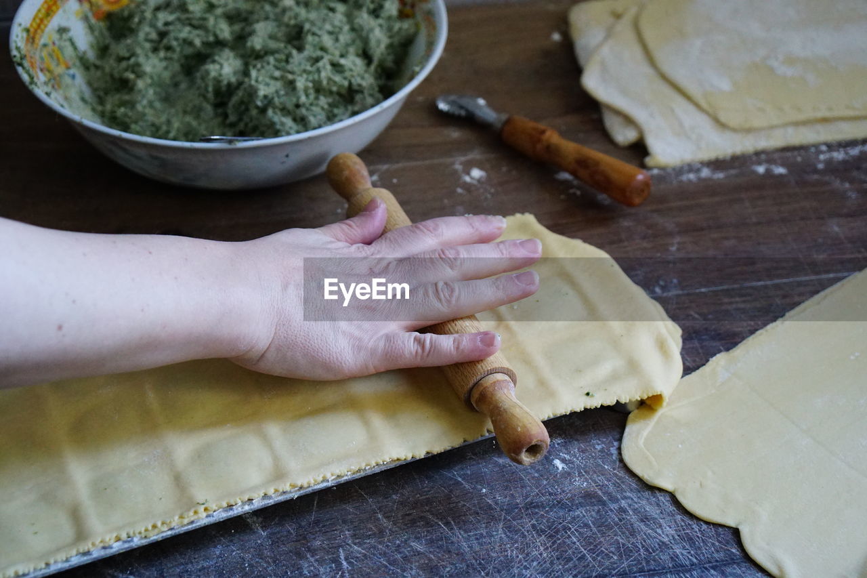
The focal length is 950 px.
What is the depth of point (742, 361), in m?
0.57
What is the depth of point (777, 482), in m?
0.51
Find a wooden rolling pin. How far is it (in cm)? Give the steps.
Location: (461, 377)
Opposite edges: (339, 155), (536, 457)
Apparent size = √((536 - 339)² + (457 - 155)²) = 361 px
True size ≈ 19.1 cm
Depth = focal length × true size / apparent size = 950 × 19.1 / 361 = 50.3 cm
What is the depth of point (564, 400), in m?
0.53
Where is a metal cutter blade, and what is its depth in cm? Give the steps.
Location: (471, 110)
Opposite edges: (437, 98), (504, 120)
Apparent size = √((504 - 437)² + (120 - 98)²) = 71 px
True size ≈ 5.5 cm
Depth = focal length × true size / apparent size = 950 × 5.5 / 71 = 73.6 cm
